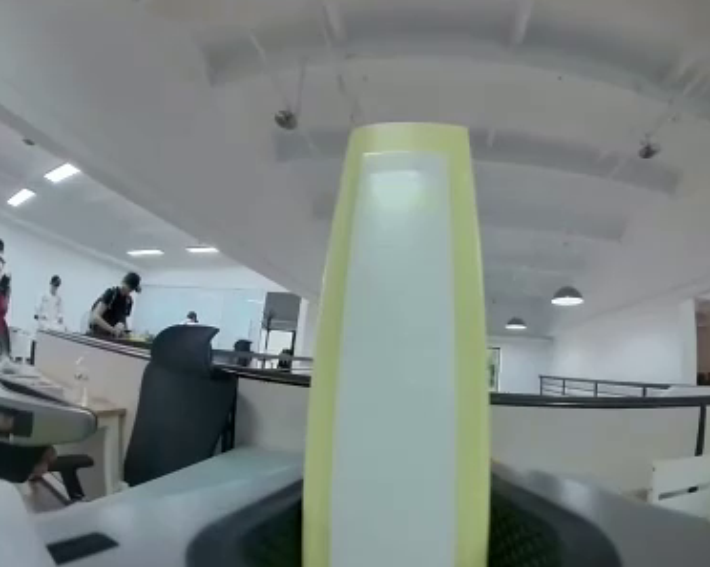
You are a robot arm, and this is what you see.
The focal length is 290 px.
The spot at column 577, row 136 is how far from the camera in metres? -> 2.47
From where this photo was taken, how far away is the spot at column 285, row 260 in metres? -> 5.13
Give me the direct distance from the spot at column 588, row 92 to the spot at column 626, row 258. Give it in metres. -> 2.90
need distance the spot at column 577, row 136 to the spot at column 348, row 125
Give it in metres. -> 2.59
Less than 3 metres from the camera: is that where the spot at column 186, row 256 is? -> No.
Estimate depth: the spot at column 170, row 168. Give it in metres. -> 2.70
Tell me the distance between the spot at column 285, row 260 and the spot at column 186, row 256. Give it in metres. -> 2.78
